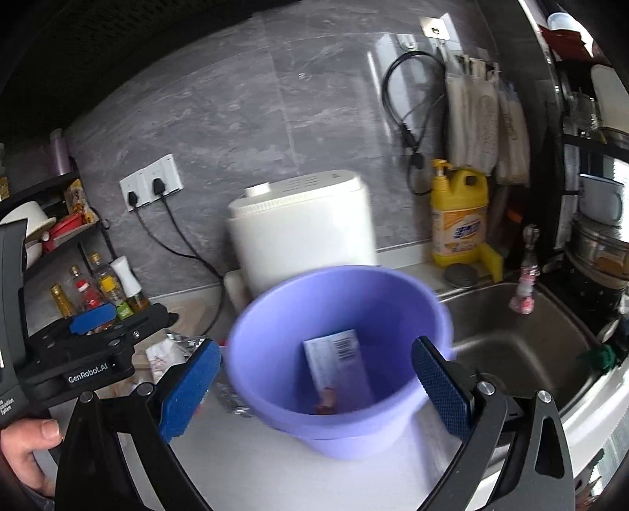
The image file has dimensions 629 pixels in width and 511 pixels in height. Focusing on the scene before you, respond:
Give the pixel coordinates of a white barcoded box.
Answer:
(338, 366)

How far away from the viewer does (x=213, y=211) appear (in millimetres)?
492

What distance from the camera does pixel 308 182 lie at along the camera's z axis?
1.109 feet

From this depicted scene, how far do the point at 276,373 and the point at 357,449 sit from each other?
0.414ft

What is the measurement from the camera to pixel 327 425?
0.394 feet

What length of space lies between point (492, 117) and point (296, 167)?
43.8 centimetres

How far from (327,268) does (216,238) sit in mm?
344

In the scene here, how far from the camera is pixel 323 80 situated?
14.72 inches

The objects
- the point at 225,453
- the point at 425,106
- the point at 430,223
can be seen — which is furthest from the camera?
the point at 430,223

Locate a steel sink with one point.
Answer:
[523, 346]

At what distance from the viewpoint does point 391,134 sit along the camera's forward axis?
0.428m

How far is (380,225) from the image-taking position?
52.4cm

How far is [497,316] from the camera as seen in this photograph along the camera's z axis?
431mm

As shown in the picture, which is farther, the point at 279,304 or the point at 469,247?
the point at 469,247

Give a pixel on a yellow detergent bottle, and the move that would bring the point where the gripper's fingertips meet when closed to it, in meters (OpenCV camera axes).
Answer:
(458, 220), offset (0.300, -0.138, 0.305)

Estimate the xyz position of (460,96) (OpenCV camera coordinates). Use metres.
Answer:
(0.296, -0.349, 0.327)

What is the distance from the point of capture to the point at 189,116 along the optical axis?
387 mm

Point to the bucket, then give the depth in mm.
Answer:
(338, 315), 300 mm

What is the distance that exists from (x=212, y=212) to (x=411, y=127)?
470 mm

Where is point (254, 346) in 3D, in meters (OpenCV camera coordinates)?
(-0.061, 0.078, 0.231)

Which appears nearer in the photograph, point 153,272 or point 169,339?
point 169,339
